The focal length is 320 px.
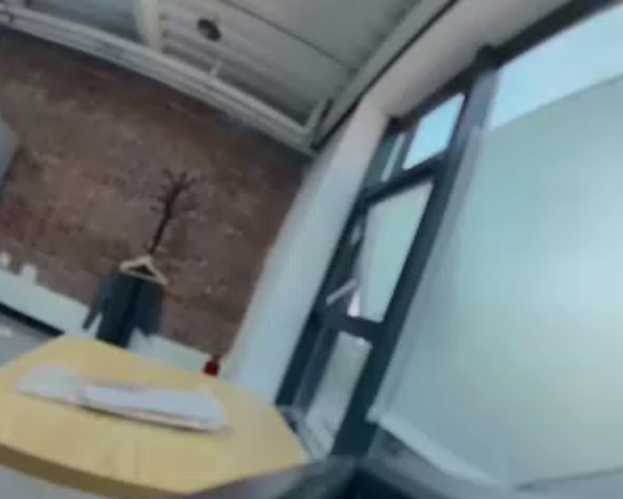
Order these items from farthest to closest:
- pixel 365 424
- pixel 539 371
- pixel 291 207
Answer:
pixel 291 207 → pixel 365 424 → pixel 539 371

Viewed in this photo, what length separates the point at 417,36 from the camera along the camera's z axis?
1698 millimetres

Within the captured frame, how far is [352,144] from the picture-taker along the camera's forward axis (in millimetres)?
2243

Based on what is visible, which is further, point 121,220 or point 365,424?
point 121,220

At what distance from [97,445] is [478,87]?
182.8 centimetres

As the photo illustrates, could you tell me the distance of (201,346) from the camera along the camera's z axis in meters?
2.859

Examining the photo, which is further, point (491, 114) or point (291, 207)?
point (291, 207)

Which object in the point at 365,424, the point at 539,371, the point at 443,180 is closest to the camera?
the point at 539,371

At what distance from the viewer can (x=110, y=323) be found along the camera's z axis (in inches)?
94.12

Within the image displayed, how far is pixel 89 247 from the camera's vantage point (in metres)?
2.674

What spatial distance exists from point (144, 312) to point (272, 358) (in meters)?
1.442

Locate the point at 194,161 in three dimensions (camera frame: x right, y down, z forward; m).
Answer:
(-1.134, -0.872, 3.041)

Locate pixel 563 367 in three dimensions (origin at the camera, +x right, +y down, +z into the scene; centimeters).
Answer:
(59.1, 26.2, 56.6)

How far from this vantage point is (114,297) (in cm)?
241.9

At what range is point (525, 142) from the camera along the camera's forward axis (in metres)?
1.030

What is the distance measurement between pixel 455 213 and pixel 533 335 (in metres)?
0.655

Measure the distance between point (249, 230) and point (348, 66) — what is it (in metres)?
1.720

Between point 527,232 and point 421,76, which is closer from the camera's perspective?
point 527,232

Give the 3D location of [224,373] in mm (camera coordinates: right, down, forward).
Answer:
(-809, 1095, 2671)

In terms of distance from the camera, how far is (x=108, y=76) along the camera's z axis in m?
2.851

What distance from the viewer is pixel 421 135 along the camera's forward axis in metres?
2.104

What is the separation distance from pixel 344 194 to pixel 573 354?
1770mm

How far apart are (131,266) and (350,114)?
2.222 metres
